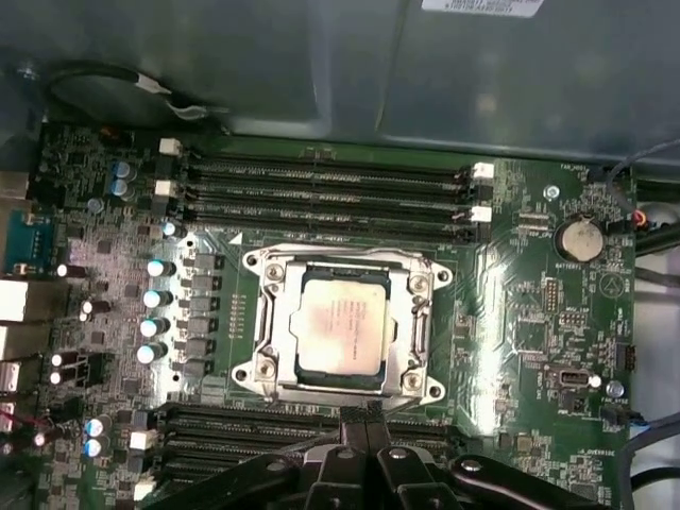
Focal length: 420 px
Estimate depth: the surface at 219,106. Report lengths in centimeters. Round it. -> 19 centimeters.
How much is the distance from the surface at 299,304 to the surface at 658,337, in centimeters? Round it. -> 19 centimeters.
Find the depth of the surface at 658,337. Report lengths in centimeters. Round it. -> 22 centimeters.
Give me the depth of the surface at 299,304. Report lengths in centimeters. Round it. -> 20 centimeters.
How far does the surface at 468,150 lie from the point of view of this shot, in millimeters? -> 210 millimeters.
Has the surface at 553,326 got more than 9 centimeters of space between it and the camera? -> Yes.
